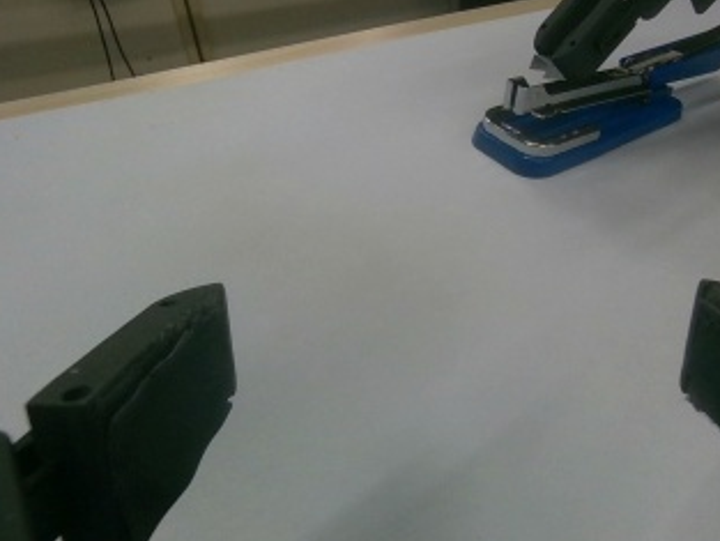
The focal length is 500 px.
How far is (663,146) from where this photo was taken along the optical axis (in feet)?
0.895

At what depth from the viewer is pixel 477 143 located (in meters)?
0.279

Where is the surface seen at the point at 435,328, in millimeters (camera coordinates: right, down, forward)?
(29, 21, 185)

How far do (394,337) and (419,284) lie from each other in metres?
0.030

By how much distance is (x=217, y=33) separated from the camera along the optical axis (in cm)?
138.3

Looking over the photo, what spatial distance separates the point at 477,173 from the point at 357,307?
112mm

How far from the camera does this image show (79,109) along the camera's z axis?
13.33 inches

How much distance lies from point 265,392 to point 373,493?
0.050m

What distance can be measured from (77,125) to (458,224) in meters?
0.248

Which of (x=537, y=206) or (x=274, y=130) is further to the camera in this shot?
(x=274, y=130)

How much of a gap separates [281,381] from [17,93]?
1.308 meters

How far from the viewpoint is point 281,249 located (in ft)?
0.732

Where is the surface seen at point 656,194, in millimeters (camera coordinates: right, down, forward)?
(150, -38, 238)

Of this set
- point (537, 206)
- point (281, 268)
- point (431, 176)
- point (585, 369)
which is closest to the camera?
point (585, 369)

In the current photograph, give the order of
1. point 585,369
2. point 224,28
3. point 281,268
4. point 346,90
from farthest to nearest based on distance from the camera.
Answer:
point 224,28, point 346,90, point 281,268, point 585,369

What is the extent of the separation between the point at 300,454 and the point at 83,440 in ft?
0.324

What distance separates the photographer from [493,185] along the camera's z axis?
252 millimetres

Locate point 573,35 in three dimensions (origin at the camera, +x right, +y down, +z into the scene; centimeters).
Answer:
(10.7, -11.7, 23.9)

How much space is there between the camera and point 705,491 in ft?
0.435

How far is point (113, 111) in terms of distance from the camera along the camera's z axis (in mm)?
336

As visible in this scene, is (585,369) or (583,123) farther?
(583,123)

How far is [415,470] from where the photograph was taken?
14.5cm

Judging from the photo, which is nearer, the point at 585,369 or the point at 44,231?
the point at 585,369
